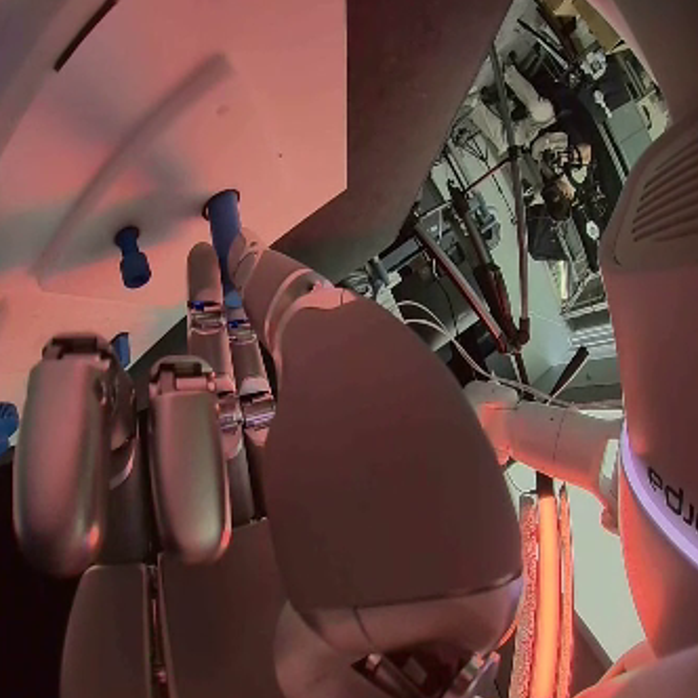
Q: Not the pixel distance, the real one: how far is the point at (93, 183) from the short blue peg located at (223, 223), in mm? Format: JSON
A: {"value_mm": 62}
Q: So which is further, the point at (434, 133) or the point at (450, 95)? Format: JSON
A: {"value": "point at (434, 133)"}
